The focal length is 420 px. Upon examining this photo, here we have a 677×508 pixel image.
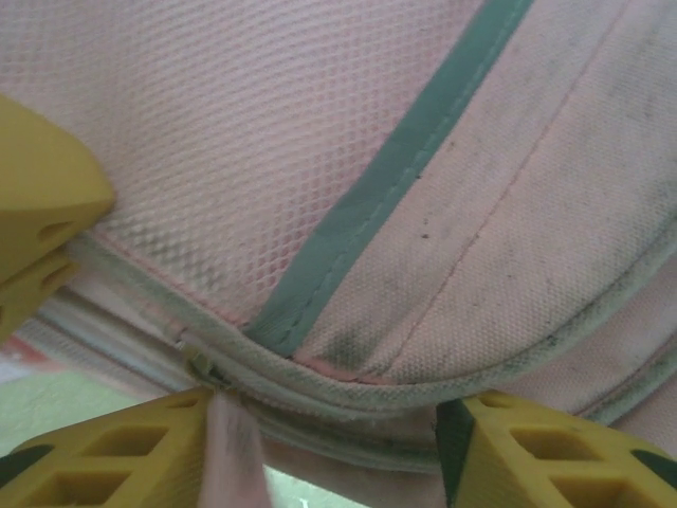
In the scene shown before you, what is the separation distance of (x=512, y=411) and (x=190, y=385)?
64 mm

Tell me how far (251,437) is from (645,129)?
94 mm

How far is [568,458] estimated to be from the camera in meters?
0.069

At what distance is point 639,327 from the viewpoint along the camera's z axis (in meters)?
0.086

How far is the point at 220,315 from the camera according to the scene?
7.2 cm

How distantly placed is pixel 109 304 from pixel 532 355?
0.263 feet

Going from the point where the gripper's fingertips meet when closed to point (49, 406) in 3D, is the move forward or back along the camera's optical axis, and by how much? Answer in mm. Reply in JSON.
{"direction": "forward", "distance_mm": 79}

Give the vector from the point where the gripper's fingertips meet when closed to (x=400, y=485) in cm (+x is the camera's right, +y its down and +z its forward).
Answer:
(1.4, 2.0, 0.2)

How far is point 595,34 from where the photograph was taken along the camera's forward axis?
0.074 meters

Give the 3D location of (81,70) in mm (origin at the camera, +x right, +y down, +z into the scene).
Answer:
(-48, -34, 78)

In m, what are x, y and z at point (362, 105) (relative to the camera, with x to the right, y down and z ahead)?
(0.005, -0.027, 0.076)

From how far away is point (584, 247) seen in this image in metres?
0.076

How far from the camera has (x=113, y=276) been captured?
0.243ft

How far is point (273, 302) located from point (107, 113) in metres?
0.047

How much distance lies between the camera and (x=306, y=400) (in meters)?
0.074

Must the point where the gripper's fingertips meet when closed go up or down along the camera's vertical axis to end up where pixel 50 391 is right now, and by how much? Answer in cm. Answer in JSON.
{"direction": "down", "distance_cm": 2.5}

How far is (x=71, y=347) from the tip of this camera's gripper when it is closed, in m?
0.063

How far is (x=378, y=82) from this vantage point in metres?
0.076

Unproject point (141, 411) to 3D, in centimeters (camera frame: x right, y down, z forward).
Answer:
(-3.6, 2.9, 7.6)

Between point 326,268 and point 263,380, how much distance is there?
0.023 metres

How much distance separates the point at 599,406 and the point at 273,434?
2.74 inches

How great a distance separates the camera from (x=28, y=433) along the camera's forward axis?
0.569ft
